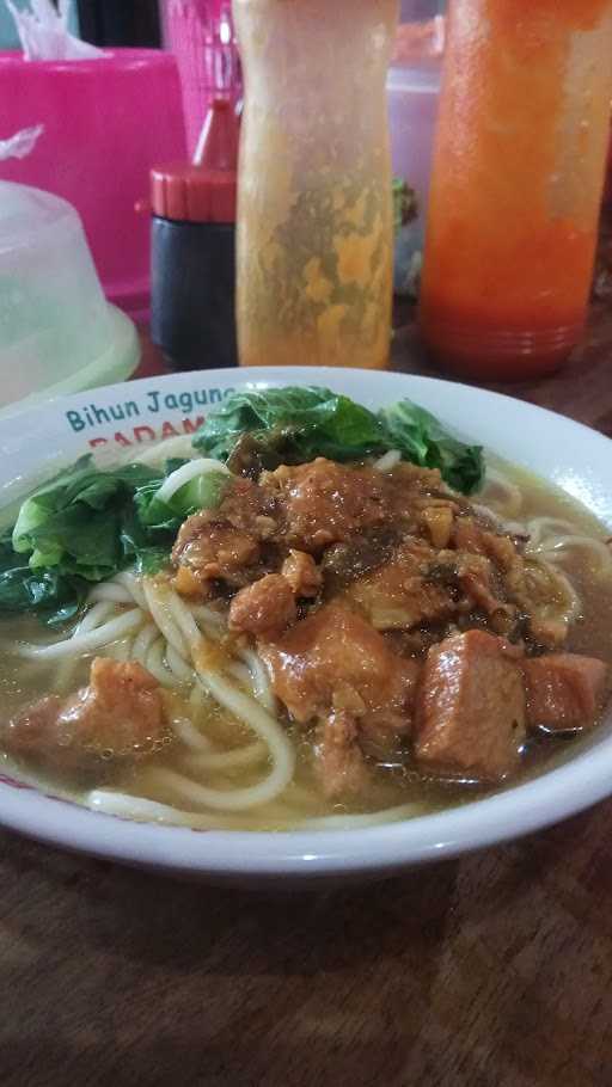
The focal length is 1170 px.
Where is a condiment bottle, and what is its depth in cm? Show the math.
Location: (196, 250)
Opposite edges: (187, 369), (215, 99)
Size in pixels = sqrt((215 - 187)**2 + (369 - 99)**2) = 271 px
Physical size ~ 11.9 cm
Distance = focal length * physical size / size in pixels = 1170 * 11.9 / 271 = 51.4 cm
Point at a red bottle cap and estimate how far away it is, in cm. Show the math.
Location: (202, 173)
Opposite edges: (178, 221), (234, 110)
Size in pixels = sqrt((234 - 178)**2 + (221 - 110)**2) = 124 px
Physical size ~ 5.3 cm
Distance = focal length * physical size / size in pixels = 1170 * 5.3 / 124 = 50.0 cm
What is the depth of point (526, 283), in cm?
50.1
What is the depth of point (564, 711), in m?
0.32
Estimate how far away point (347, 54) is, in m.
0.44
